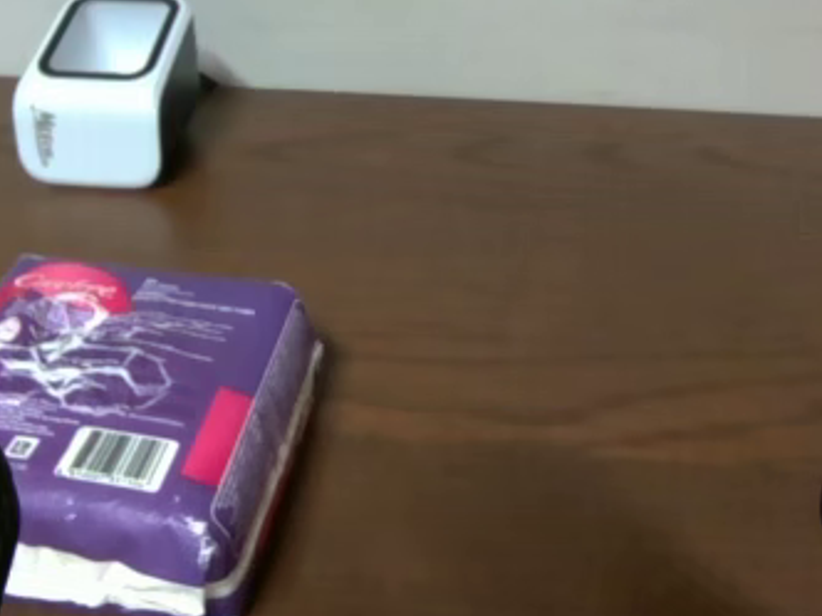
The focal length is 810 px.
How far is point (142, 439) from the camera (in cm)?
24.0
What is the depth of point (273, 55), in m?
0.589
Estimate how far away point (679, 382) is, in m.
0.344
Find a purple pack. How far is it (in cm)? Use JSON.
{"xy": [129, 374], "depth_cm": 26.2}
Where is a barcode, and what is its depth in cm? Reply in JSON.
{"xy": [112, 456], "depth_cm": 23.4}
